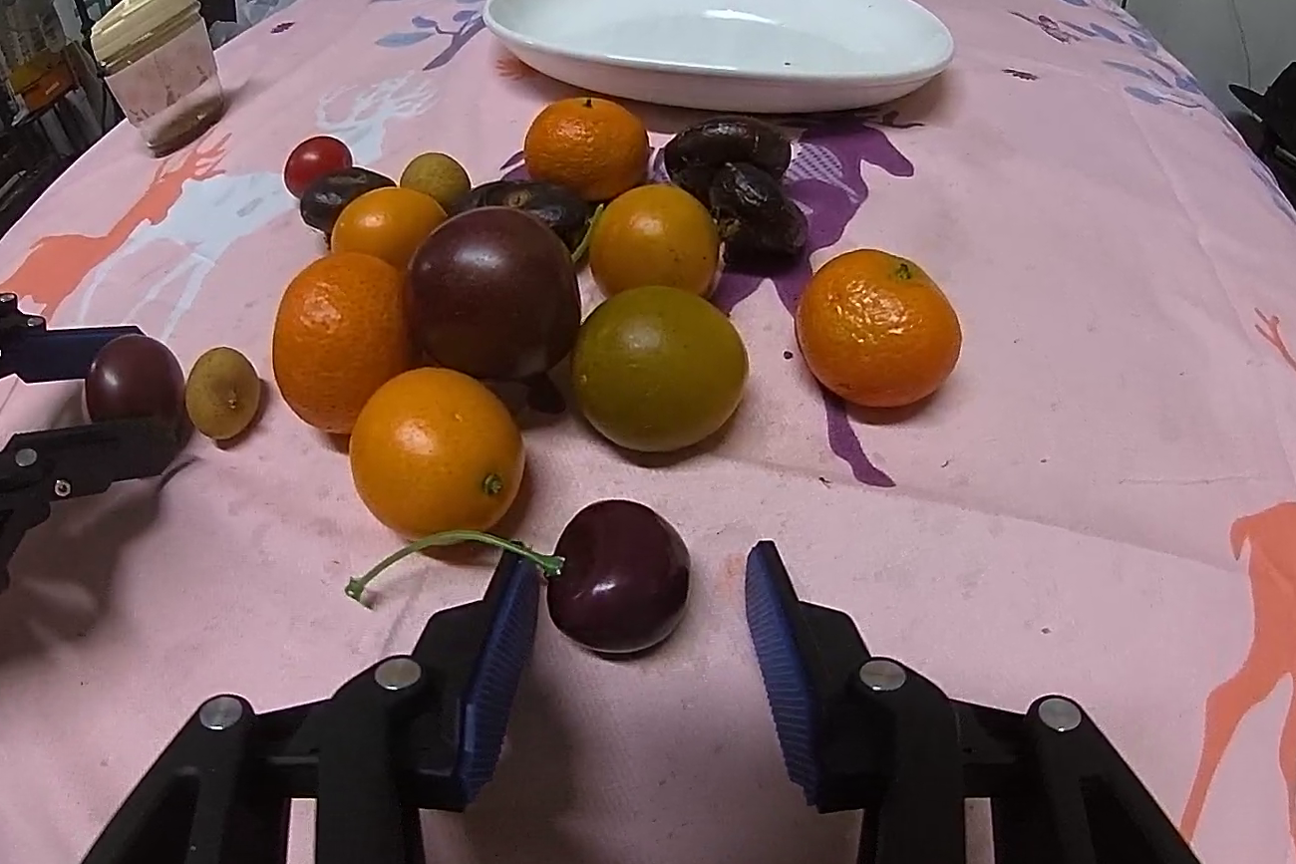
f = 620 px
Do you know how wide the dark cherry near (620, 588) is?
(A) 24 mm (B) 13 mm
A
